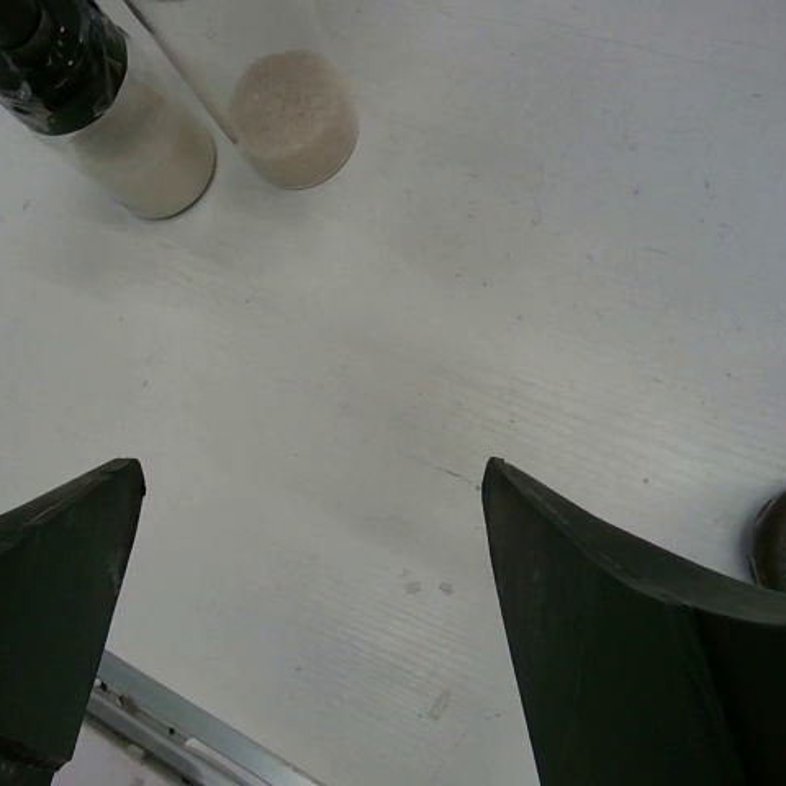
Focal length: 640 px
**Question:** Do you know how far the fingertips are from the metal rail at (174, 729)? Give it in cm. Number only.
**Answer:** 23.7

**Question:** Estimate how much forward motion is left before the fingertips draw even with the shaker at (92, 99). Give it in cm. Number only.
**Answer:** 18.9

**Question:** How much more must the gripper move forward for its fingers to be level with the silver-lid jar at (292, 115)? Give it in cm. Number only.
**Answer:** 19.7

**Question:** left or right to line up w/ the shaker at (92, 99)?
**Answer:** left

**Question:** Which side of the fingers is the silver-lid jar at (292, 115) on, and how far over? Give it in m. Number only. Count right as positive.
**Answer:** -0.015

